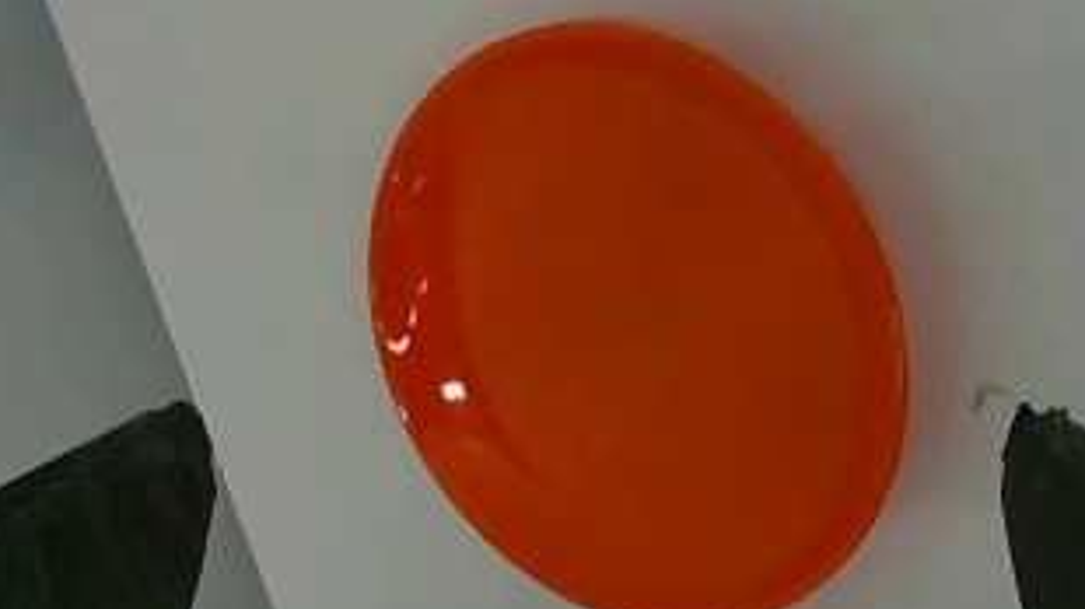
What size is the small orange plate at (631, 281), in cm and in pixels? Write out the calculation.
True span ≈ 14.9 cm
Edge pixels: (497, 42), (779, 606)
Span in pixels = sqrt((779 - 497)^2 + (606 - 42)^2) = 631 px
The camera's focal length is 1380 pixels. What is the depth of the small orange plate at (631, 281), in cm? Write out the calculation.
Depth = focal length * true span / span in pixels = 1380 * 14.9 / 631 = 32.6 cm
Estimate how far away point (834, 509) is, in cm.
31.2
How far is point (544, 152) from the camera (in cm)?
33.3
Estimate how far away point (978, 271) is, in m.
0.29
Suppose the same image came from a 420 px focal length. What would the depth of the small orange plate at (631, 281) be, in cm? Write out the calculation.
Depth = focal length * true span / span in pixels = 420 * 14.9 / 631 = 9.9 cm
